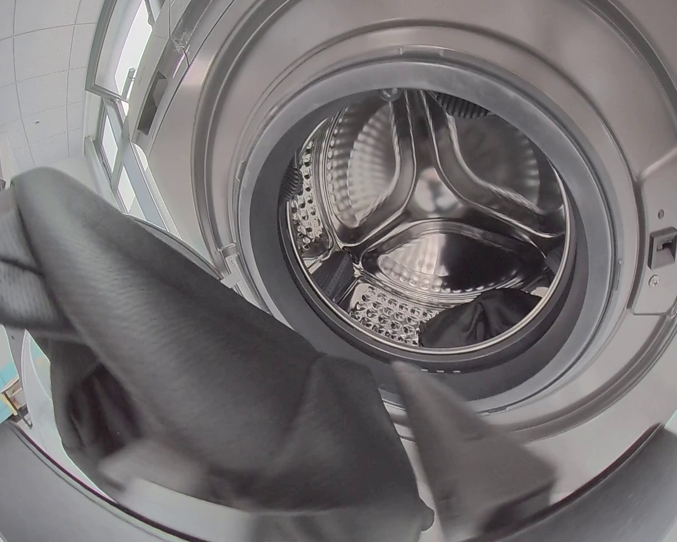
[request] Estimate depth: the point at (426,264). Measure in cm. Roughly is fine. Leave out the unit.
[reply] 48
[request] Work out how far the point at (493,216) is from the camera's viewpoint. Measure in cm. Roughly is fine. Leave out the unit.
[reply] 35
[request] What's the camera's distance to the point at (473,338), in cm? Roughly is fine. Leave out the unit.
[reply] 30
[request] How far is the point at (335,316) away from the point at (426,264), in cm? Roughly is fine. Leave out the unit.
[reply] 25
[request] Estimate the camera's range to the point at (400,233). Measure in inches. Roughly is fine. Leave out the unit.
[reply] 18
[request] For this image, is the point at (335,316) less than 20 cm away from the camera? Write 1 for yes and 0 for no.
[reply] 0
